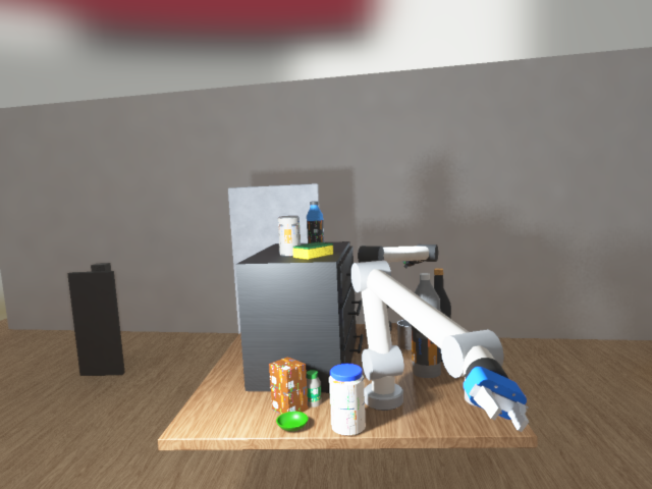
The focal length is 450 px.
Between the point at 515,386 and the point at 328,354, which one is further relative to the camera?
the point at 328,354

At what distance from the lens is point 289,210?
8.478 feet

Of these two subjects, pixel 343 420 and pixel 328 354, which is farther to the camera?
pixel 328 354

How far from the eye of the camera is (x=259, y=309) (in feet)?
4.222

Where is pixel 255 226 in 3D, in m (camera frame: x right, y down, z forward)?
(-0.410, -0.103, 2.609)

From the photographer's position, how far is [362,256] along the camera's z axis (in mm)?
1694

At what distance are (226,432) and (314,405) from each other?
239 millimetres

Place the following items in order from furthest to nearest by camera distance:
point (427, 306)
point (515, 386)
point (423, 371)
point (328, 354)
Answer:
point (423, 371) → point (328, 354) → point (427, 306) → point (515, 386)

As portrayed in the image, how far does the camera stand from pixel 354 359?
1534 mm

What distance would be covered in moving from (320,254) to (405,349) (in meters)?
0.522

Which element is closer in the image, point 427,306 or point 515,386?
point 515,386

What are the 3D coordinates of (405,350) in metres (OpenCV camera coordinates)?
(0.282, 0.375, 1.586)

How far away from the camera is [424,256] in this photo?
1.914m

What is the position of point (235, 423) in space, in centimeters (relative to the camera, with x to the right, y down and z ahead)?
(-23.0, 45.6, 114.9)

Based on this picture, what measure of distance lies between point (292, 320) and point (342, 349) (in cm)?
16.7

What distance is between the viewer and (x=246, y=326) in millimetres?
1300

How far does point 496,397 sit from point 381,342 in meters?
0.471

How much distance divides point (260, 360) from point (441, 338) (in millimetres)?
592

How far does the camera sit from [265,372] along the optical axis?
4.300 ft

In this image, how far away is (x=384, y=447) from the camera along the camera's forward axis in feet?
3.468

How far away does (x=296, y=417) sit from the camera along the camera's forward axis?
1143 millimetres

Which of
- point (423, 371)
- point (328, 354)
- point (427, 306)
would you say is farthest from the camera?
point (423, 371)

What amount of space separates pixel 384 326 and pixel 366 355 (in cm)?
9.1
